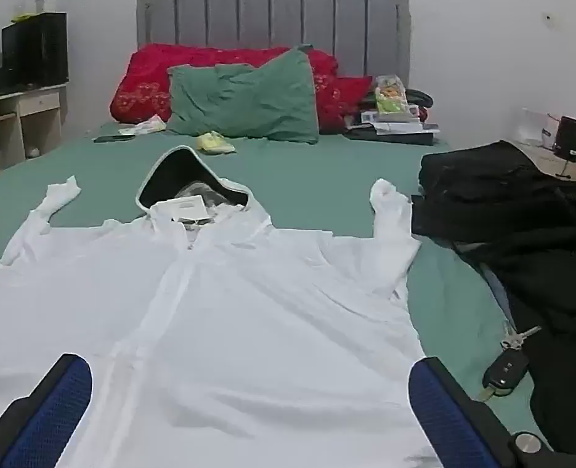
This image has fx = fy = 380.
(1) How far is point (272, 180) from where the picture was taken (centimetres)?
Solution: about 85.1 centimetres
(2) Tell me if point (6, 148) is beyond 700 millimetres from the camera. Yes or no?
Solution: yes
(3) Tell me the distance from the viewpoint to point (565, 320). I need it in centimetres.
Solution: about 33.8 centimetres
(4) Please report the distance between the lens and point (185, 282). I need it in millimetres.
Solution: about 438 millimetres
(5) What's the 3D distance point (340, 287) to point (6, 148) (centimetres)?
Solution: about 195.9 centimetres
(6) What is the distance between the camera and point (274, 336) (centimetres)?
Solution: about 36.4 centimetres
